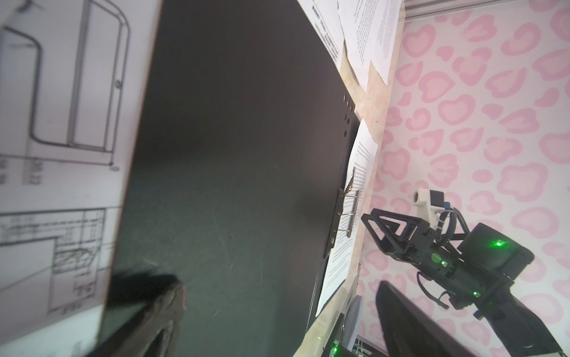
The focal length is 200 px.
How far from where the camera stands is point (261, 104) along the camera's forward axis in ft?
0.39

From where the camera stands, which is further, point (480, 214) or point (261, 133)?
point (480, 214)

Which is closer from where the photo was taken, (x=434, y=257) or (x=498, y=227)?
(x=434, y=257)

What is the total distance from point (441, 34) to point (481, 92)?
167 millimetres

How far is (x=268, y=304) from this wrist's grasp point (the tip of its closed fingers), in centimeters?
9.3

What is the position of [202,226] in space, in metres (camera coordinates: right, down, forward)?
(-0.038, 0.022, 0.099)

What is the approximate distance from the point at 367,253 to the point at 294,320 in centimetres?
54.6

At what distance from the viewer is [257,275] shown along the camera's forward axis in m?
0.15

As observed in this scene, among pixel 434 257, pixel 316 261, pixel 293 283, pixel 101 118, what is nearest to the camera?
pixel 101 118

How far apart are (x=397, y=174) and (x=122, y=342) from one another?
690mm

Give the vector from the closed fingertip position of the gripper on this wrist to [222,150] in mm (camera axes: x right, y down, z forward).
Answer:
(-27, -64, 7)

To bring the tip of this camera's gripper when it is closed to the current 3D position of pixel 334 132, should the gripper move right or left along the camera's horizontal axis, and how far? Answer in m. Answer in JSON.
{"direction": "right", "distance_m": 0.063}

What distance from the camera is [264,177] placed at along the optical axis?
13.2 cm

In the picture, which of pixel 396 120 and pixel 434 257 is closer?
pixel 434 257

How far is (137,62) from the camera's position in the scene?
0.07 metres

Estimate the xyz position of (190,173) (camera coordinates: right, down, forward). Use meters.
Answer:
(-0.039, -0.002, 0.089)

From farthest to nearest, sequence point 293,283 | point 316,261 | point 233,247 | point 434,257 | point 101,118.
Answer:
1. point 434,257
2. point 316,261
3. point 293,283
4. point 233,247
5. point 101,118

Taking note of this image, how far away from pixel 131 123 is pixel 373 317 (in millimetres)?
903

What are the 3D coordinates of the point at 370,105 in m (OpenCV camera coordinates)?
(0.163, -0.120, 0.353)

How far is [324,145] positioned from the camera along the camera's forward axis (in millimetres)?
207

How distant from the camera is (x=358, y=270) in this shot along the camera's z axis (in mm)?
680

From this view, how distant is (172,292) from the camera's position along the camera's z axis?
85 millimetres

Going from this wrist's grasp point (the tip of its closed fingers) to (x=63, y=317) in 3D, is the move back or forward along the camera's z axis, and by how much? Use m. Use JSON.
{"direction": "back", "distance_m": 0.031}

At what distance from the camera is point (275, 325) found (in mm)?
192

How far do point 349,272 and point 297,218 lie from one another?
0.42 m

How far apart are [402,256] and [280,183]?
13.35 inches

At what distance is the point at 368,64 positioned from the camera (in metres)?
0.29
